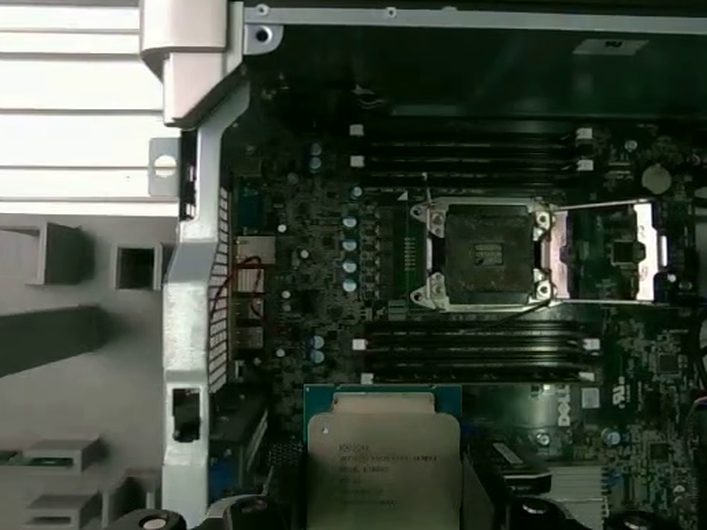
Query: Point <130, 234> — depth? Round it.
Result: around 14 in
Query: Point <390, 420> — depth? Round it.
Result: around 6 in
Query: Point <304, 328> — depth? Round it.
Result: around 14 in
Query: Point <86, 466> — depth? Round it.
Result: around 14 in
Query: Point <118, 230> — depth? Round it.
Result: around 14 in
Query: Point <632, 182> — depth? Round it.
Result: around 14 in
